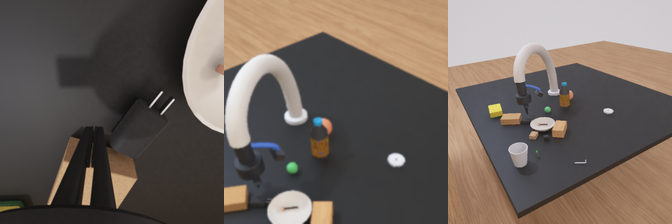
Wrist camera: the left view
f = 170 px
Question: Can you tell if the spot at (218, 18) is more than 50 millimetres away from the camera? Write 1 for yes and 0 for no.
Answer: 1

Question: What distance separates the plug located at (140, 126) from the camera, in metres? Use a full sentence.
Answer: The camera sees the plug located at (140, 126) at a depth of 0.137 metres.

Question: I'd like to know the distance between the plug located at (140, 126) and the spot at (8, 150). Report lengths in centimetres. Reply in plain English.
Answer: Straight-line distance, the plug located at (140, 126) to the spot at (8, 150): 13.7 centimetres.

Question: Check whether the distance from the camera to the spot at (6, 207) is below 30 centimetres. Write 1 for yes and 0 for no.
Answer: 1

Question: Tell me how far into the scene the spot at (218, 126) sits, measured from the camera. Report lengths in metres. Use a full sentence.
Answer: Looking through the camera, the spot at (218, 126) is about 0.137 metres away.

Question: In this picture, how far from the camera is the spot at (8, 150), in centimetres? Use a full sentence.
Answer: Measured from the camera, the spot at (8, 150) is 17.2 centimetres away.

